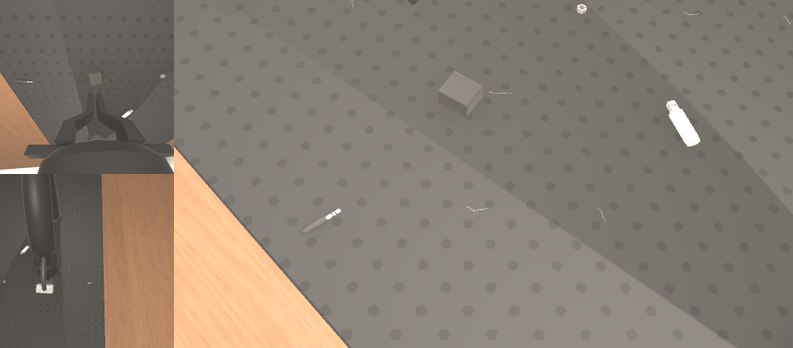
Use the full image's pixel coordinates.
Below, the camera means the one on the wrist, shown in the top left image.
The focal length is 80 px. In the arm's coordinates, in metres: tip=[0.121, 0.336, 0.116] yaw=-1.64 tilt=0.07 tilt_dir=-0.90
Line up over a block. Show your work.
Block: at (95, 77)
Spot straight below the gripper: (87, 60)
Error right in the picture ≈ 0.018 m
Error up in the picture ≈ -0.033 m
Picture right, in the arm's axes = (cos(yaw), sin(yaw)) = (cos(-1.64), sin(-1.64)) = (-0.069, -0.998)
Picture up, in the arm's axes = (-sin(yaw), cos(yaw)) = (0.998, -0.069)
Move = error right * picture right + error up * picture up = 0.018 * (-0.069, -0.998) + (-0.033) * (0.998, -0.069) = (-0.034, -0.016) m
Target = tip + move = (0.121, 0.336) + (-0.034, -0.016) = (0.087, 0.320) m
Length of the move = sqrt((-0.034)^2 + (-0.016)^2) = 0.038 m
Already lined up (within 0.02 m)? 0.038 >= 0.02, so no
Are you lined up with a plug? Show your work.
Plug: at (24, 81)
Spot straight below the gripper: (87, 60)
Error right in the picture ≈ -0.161 m
Error up in the picture ≈ -0.049 m
Picture right, in the arm's axes = (cos(yaw), sin(yaw)) = (cos(-1.64), sin(-1.64)) = (-0.069, -0.998)
Picture up, in the arm's axes = (-sin(yaw), cos(yaw)) = (0.998, -0.069)
Move = error right * picture right + error up * picture up = -0.161 * (-0.069, -0.998) + (-0.049) * (0.998, -0.069) = (-0.038, 0.164) m
Target = tip + move = (0.121, 0.336) + (-0.038, 0.164) = (0.083, 0.500) m
Length of the move = sqrt((-0.038)^2 + 0.164^2) = 0.168 m
Lined up (within 0.02 m)? 0.168 >= 0.02, so no
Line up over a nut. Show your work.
Nut: at (162, 76)
Spot straight below the gripper: (87, 60)
Error right in the picture ≈ 0.212 m
Error up in the picture ≈ -0.046 m
Picture right, in the arm's axes = (cos(yaw), sin(yaw)) = (cos(-1.64), sin(-1.64)) = (-0.069, -0.998)
Picture up, in the arm's axes = (-sin(yaw), cos(yaw)) = (0.998, -0.069)
Move = error right * picture right + error up * picture up = 0.212 * (-0.069, -0.998) + (-0.046) * (0.998, -0.069) = (-0.061, -0.208) m
Target = tip + move = (0.121, 0.336) + (-0.061, -0.208) = (0.060, 0.128) m
Length of the move = sqrt((-0.061)^2 + (-0.208)^2) = 0.217 m
Already lined up (within 0.02 m)? 0.217 >= 0.02, so no
